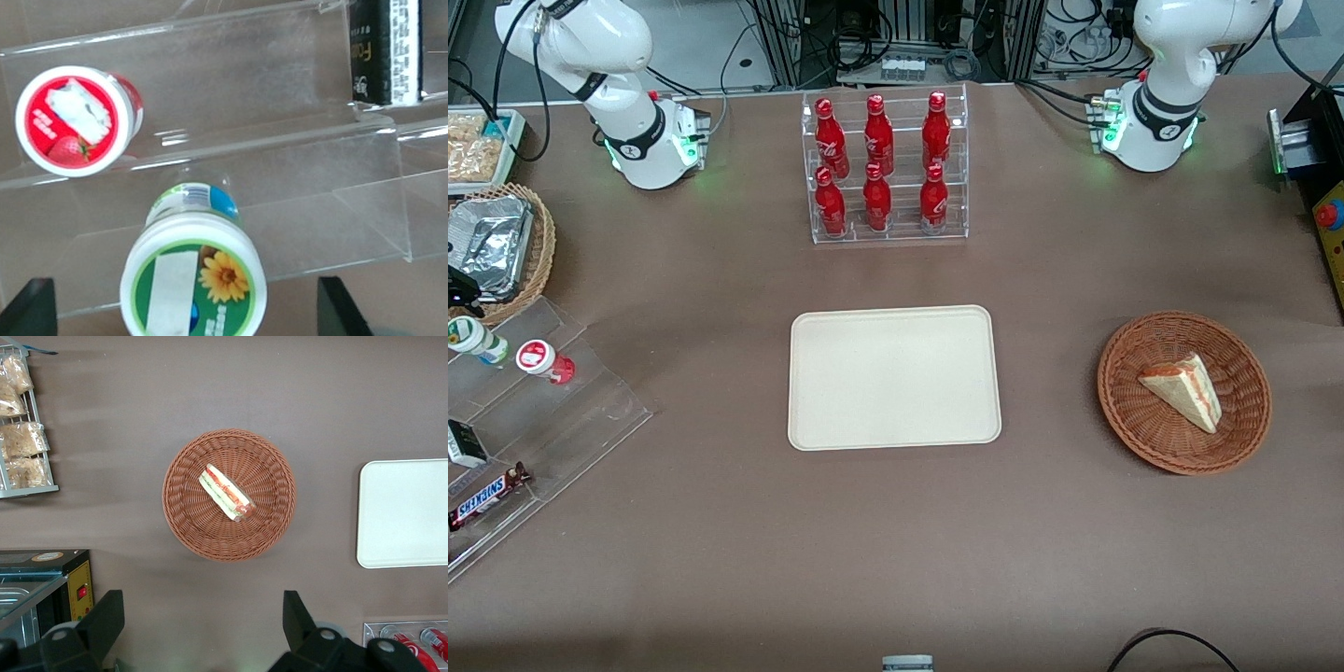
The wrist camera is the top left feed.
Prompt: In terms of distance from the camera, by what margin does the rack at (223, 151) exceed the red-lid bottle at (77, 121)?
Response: 3.5 cm

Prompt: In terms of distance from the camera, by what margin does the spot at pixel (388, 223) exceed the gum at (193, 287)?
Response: 9.7 cm

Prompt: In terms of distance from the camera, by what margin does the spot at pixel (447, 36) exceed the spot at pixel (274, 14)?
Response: 6.1 cm

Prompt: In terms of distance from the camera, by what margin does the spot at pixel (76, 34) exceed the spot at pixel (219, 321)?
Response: 20.3 cm

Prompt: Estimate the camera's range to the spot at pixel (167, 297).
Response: 16.3 cm

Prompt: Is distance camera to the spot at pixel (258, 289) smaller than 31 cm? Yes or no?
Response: Yes

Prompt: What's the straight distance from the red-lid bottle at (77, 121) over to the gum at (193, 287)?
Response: 10.2 cm

